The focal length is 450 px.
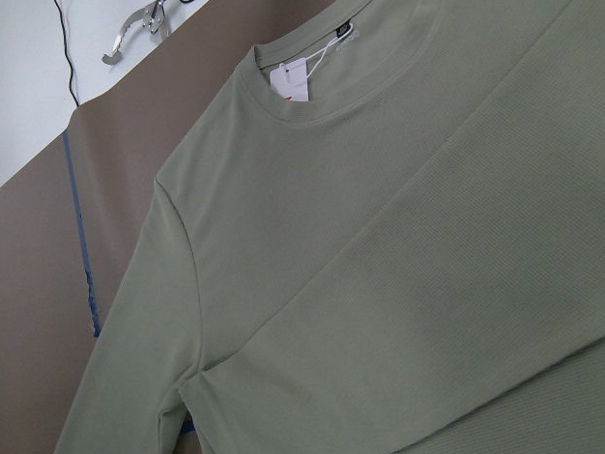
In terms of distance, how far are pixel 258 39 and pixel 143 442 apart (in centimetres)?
41.8

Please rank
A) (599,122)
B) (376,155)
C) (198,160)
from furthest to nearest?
1. (198,160)
2. (376,155)
3. (599,122)

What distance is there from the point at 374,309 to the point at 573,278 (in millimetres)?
133

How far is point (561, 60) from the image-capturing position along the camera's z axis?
29.1cm

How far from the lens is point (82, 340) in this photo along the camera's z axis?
0.523m

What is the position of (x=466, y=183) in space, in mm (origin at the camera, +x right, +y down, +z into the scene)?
(115, -31, 314)

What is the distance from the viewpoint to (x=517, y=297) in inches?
11.34

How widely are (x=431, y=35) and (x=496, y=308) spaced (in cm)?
20.8

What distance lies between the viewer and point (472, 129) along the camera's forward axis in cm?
31.5

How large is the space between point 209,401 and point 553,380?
0.908 ft

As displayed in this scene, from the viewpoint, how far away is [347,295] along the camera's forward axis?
351mm

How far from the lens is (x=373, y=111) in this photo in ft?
1.180

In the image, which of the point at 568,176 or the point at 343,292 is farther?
the point at 343,292

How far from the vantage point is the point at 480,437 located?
29.1 centimetres

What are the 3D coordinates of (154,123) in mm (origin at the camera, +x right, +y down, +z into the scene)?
(-166, -116, 500)

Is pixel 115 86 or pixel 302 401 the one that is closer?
pixel 302 401

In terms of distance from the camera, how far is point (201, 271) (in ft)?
1.429

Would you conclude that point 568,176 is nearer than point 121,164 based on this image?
Yes

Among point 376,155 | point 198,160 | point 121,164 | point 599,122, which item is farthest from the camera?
point 121,164

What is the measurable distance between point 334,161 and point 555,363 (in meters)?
0.213

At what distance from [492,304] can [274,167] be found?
0.701ft

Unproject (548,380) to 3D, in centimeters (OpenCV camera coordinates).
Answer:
(15.2, 9.5, 27.5)

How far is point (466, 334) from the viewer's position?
30.2 cm
